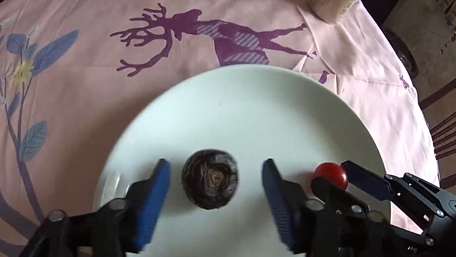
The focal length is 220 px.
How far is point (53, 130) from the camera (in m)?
0.149
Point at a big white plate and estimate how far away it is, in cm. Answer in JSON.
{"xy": [250, 102], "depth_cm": 18.3}
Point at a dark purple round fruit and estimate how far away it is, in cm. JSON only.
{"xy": [210, 183], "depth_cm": 13.4}
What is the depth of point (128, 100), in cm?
17.3
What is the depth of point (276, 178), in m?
0.098
